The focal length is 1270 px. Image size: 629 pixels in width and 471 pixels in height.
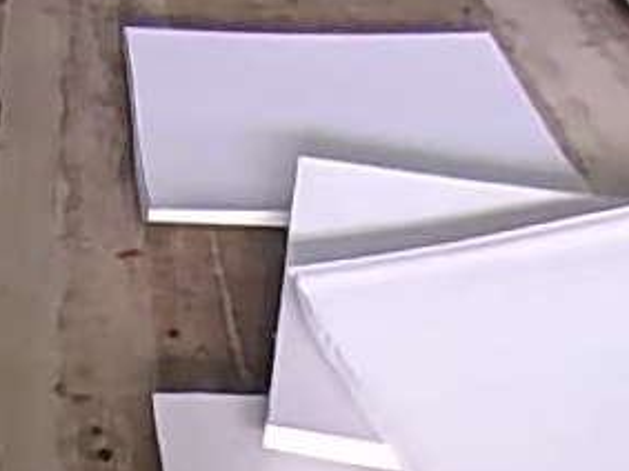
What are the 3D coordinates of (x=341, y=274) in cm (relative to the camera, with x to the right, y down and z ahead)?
(1.3, 2.0, 65.3)

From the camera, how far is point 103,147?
786 millimetres

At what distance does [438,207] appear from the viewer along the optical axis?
71.8 cm

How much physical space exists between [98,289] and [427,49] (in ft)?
1.13

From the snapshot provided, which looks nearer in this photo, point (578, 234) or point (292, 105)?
point (578, 234)

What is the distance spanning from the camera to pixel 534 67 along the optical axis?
0.94m

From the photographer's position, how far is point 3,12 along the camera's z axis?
906 millimetres

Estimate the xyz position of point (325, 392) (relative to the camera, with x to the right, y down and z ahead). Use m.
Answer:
(0.005, 0.072, 0.586)

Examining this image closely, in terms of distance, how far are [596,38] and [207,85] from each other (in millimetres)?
318

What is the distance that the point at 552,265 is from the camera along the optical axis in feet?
2.23

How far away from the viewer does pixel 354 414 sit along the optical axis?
57.9 cm

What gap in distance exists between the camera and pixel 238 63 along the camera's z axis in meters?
0.88

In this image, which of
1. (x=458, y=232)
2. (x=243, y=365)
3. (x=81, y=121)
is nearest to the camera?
(x=243, y=365)

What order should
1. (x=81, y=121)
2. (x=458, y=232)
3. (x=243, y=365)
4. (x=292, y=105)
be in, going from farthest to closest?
1. (x=292, y=105)
2. (x=81, y=121)
3. (x=458, y=232)
4. (x=243, y=365)

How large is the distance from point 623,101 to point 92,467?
49.4cm

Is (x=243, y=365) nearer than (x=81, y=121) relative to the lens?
Yes

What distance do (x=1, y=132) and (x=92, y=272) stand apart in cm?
14.3

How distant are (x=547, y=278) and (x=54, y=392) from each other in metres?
0.26

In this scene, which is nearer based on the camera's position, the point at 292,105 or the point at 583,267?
the point at 583,267

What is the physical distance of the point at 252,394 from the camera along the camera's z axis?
0.61 m

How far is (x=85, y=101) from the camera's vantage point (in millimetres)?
830

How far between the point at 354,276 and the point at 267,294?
0.08 meters

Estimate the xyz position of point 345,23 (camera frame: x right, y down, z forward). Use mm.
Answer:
(22, -155, 929)
